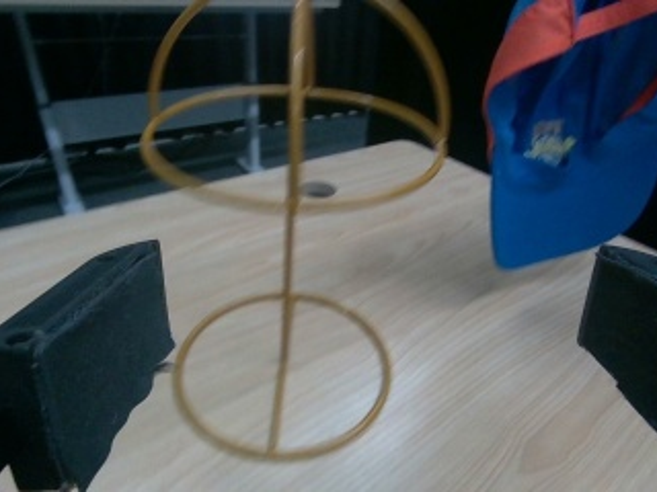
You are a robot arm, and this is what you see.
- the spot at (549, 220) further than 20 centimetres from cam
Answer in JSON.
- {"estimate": true}
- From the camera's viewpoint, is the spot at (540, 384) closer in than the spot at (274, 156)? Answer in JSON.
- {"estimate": true}
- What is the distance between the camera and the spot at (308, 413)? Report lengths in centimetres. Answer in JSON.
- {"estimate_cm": 30}
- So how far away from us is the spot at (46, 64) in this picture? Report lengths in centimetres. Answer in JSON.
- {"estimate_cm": 158}
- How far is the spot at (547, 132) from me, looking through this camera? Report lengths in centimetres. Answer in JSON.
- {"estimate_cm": 33}
